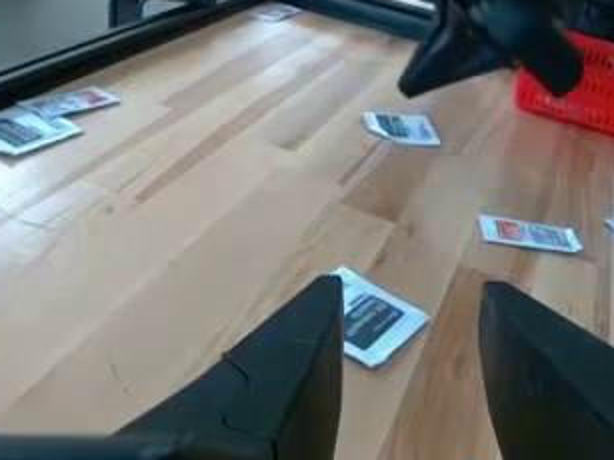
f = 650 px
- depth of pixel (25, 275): 32.7 cm.
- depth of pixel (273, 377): 7.1 cm.
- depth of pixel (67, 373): 28.0 cm.
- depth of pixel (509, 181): 46.7 cm.
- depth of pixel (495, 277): 36.6 cm.
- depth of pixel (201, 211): 38.8 cm.
